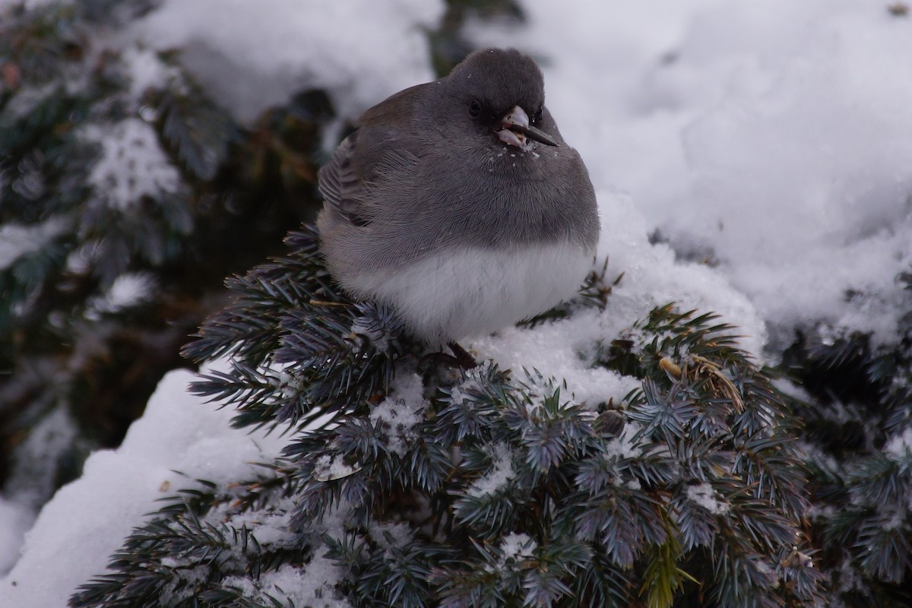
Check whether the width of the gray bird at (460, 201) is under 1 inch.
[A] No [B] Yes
A
